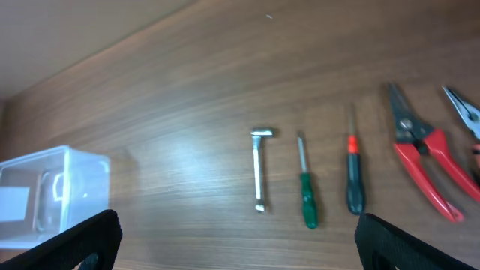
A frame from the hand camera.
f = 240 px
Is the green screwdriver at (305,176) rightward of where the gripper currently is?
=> yep
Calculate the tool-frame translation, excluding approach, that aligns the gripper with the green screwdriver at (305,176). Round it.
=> The sideways and vertical offset from the gripper's axis to the green screwdriver at (305,176) is 0.09m right and 0.12m down.
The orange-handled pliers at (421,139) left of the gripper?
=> nope
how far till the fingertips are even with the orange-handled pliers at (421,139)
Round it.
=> 0.19m in the pointing direction.
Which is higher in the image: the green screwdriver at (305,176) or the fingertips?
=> In the image, the green screwdriver at (305,176) appears higher than the fingertips.
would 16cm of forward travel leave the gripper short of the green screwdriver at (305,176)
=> yep
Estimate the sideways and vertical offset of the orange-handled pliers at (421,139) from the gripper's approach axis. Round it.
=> It's 0.22m right and 0.05m down in the gripper's frame.
